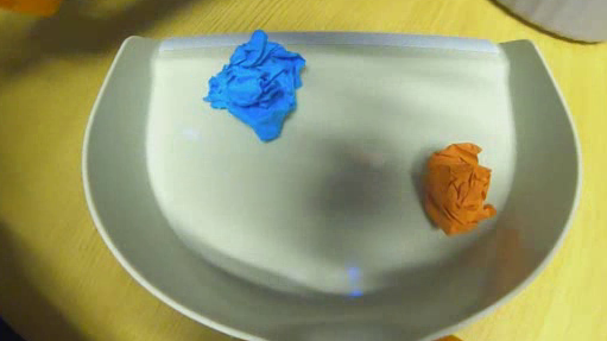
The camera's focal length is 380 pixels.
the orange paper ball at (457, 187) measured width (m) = 0.029
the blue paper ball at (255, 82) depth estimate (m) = 0.160
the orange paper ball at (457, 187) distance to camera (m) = 0.151
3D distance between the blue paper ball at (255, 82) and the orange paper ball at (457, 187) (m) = 0.100
